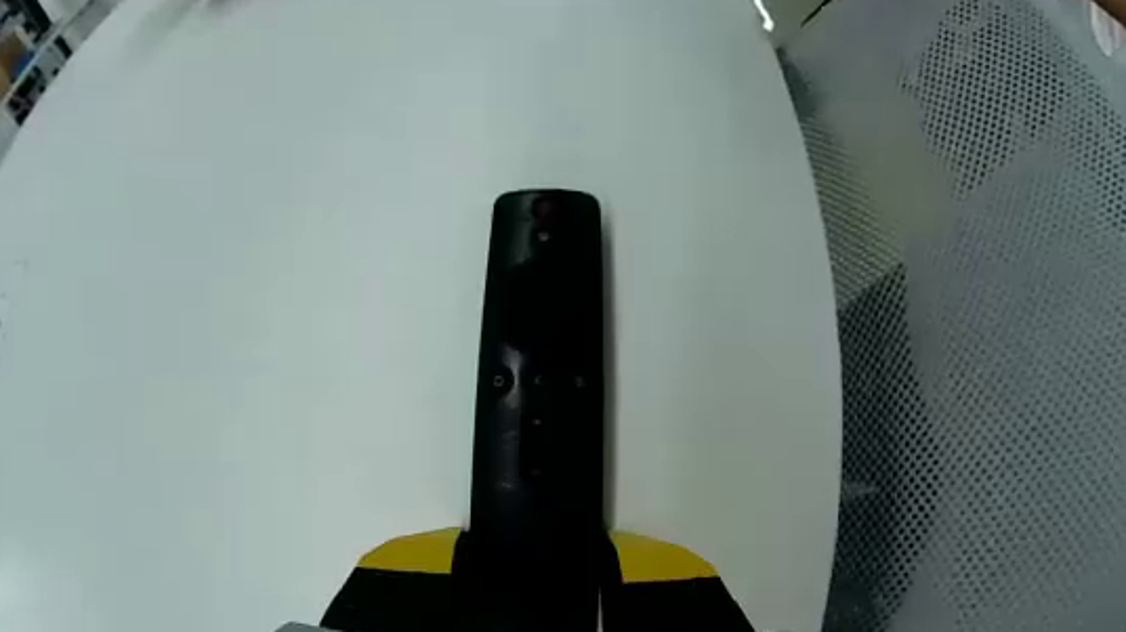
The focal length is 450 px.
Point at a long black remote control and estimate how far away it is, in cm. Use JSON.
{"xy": [534, 538], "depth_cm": 10.4}
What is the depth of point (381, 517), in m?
0.129
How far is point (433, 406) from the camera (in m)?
0.142
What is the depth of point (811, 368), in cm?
14.1
